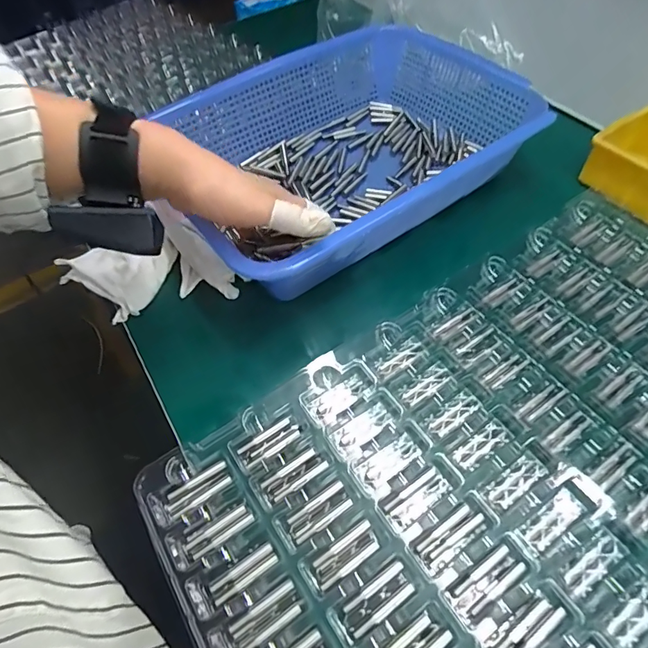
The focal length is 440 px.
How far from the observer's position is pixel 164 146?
289mm

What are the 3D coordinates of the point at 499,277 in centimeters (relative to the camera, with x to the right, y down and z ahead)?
(15.9, -4.2, 39.9)

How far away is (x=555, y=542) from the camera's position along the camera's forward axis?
0.278m

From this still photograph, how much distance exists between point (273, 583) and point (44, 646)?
0.135 meters

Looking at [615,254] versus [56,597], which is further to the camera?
[615,254]

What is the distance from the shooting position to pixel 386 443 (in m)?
0.320

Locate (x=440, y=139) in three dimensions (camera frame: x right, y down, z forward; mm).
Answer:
(136, -216, 518)

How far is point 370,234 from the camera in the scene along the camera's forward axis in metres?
0.370

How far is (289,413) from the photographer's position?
32.8 cm

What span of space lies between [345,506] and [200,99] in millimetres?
425

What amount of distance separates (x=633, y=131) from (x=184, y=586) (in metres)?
0.586

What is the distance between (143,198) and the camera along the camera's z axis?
0.315 meters

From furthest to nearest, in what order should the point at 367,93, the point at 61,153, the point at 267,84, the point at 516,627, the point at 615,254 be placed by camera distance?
the point at 367,93
the point at 267,84
the point at 615,254
the point at 61,153
the point at 516,627

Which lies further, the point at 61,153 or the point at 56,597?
the point at 61,153

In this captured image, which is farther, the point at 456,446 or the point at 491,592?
the point at 456,446

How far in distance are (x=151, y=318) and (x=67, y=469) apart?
0.520m

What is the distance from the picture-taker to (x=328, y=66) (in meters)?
0.532

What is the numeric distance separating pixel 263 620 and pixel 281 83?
51.5cm

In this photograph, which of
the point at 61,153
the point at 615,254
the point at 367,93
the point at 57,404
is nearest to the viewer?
the point at 61,153

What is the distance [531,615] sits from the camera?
252mm

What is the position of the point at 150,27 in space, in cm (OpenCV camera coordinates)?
(-28.1, -48.2, 71.8)

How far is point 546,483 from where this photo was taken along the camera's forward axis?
0.298 m

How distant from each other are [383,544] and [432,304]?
0.632ft
